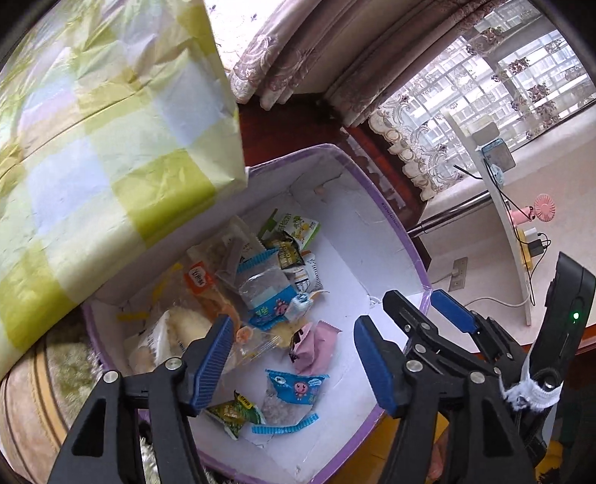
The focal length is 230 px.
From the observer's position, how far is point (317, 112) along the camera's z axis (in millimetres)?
1440

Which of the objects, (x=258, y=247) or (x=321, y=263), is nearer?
(x=258, y=247)

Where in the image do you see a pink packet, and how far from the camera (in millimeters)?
(316, 343), 278 millimeters

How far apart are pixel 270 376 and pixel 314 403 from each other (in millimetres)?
82

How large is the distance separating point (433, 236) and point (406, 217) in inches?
11.05

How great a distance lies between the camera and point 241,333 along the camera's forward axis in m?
0.194

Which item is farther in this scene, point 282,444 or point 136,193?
point 282,444

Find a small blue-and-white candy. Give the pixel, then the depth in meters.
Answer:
(299, 304), 0.246 meters

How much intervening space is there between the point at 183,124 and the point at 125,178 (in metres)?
0.053

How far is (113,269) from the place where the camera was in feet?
0.309

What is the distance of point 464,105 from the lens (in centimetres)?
103.5

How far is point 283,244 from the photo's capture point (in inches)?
11.31

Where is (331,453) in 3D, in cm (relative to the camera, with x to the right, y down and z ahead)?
(4.2, 24.2, 18.4)

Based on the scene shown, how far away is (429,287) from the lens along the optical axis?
0.956ft

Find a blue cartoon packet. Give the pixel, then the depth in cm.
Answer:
(297, 386), 23.0 cm

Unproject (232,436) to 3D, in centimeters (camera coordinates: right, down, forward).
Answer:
(-6.9, 20.5, 17.6)

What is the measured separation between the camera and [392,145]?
1397 millimetres

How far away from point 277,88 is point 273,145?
0.309 meters

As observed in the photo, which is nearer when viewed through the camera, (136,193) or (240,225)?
(136,193)

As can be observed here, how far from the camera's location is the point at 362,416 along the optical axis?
217 mm
